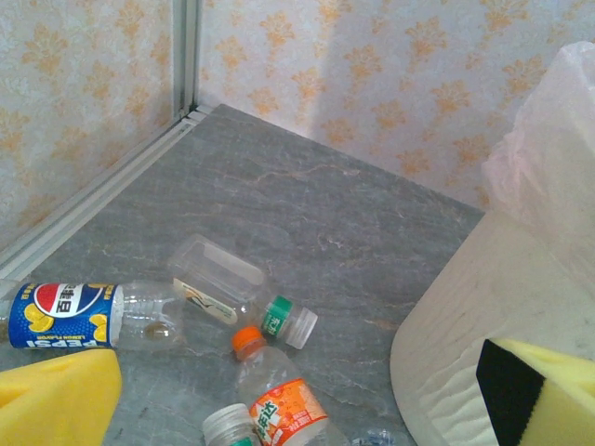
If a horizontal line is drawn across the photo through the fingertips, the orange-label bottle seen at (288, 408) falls below it.
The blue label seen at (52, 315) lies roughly 297 millimetres from the fingertips.
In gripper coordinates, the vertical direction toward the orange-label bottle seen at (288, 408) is down.
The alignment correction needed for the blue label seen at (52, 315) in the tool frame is 207 millimetres to the left and 131 millimetres down.
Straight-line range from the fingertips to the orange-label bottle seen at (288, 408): 239 millimetres.
